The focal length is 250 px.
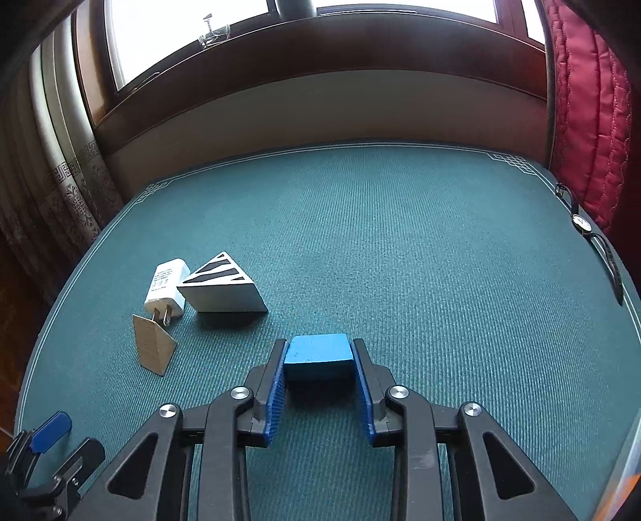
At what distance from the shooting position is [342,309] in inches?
5.82

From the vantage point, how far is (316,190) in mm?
245

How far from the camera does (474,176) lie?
234 millimetres

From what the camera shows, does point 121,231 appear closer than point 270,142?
Yes

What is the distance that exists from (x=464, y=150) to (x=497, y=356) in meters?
0.320

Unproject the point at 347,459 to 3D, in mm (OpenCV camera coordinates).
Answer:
(12, 82, 92)

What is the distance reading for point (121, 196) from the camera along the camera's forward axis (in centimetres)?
50.7

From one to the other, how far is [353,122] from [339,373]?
1.283ft

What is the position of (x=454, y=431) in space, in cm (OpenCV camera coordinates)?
(4.1, 4.7, 5.9)

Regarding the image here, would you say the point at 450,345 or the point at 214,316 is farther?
the point at 214,316

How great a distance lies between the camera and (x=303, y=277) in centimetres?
17.0

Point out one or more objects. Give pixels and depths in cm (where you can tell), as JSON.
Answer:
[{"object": "white charger", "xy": [166, 287], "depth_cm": 15.5}, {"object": "wooden wedge", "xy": [152, 345], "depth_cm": 12.9}, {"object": "blue block", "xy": [319, 355], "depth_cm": 10.7}, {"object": "striped prism", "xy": [222, 291], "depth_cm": 14.0}, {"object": "wristwatch", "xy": [581, 223]}, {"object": "green counter", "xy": [401, 241], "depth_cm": 17.9}]

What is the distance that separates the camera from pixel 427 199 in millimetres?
211

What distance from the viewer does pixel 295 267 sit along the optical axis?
0.579ft

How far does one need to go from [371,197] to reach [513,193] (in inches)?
6.86

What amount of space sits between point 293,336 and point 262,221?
0.420 feet

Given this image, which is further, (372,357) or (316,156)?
(316,156)

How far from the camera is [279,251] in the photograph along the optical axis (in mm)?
191
